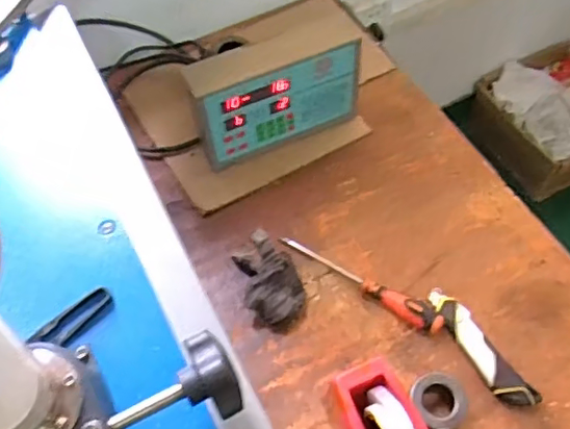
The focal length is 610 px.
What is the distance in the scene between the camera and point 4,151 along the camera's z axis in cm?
58.0

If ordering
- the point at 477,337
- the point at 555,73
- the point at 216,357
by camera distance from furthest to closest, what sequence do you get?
the point at 555,73 → the point at 477,337 → the point at 216,357

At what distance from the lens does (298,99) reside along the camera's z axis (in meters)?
0.804

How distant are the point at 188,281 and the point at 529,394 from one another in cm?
39.8

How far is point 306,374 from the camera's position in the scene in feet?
2.305

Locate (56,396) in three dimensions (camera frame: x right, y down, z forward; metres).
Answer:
(-0.155, 0.123, 0.412)

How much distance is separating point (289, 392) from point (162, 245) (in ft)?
0.829

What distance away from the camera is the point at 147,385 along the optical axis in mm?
496

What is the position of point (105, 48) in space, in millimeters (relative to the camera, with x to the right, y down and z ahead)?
(-249, -231, 843)

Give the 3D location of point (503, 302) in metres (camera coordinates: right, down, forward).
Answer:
(0.268, 0.108, 0.743)

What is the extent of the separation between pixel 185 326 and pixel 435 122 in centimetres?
52.2

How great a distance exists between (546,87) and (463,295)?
0.921 meters

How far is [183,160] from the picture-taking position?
33.42 inches

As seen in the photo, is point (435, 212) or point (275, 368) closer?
point (275, 368)

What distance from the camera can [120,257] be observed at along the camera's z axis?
53.9 centimetres

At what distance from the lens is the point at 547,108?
147.1cm

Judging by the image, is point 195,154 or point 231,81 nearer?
point 231,81

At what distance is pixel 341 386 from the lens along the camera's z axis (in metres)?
0.597

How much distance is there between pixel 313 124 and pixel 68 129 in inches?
14.51

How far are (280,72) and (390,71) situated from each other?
9.55 inches

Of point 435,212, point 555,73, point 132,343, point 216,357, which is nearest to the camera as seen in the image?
point 216,357

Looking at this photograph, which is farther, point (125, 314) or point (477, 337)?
point (477, 337)

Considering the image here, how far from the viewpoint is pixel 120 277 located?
0.531 metres
